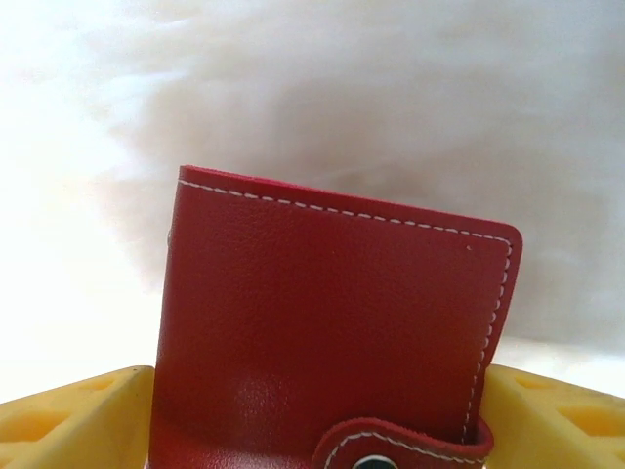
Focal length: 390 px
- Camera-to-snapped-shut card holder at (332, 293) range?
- Depth: 8.2 cm.
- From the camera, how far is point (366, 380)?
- Somewhere near 8.3 cm.
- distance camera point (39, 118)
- Close to 10.9 cm.
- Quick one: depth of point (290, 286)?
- About 8.2 cm.
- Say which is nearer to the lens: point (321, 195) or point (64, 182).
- I'd say point (321, 195).
